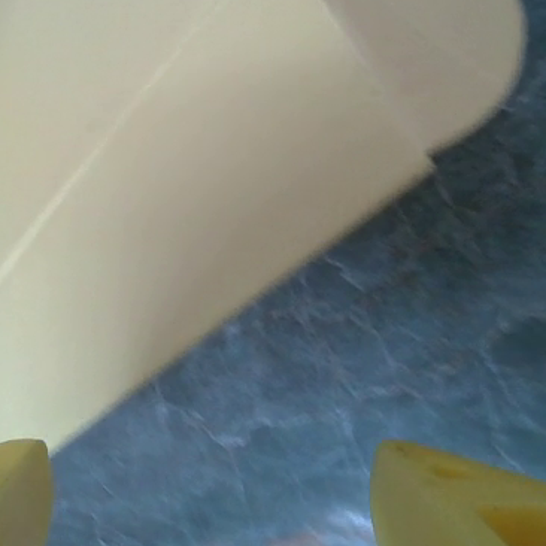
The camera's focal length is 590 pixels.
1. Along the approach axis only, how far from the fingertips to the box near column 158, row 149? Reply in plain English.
Along where the gripper points, the separation between its tips and the box near column 158, row 149 is 2.6 cm.
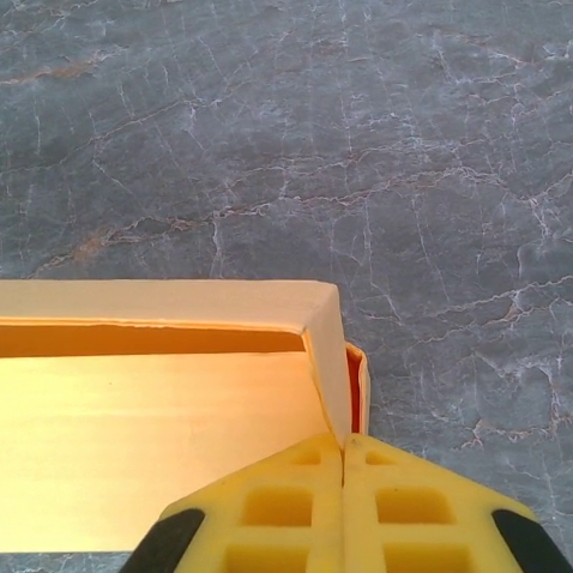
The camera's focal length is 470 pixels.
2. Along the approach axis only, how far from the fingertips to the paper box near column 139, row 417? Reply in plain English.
Along where the gripper points, the separation between its tips and the paper box near column 139, row 417 is 1.0 cm.
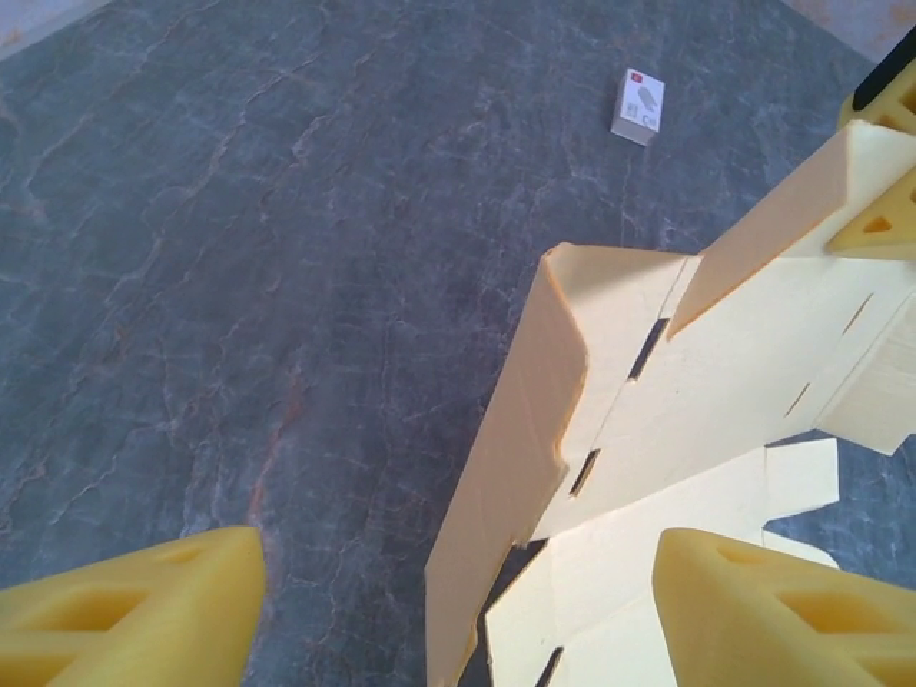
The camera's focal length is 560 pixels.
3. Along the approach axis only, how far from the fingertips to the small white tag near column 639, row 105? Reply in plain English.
Along where the gripper points, the separation between its tips and the small white tag near column 639, row 105 is 37.3 cm.
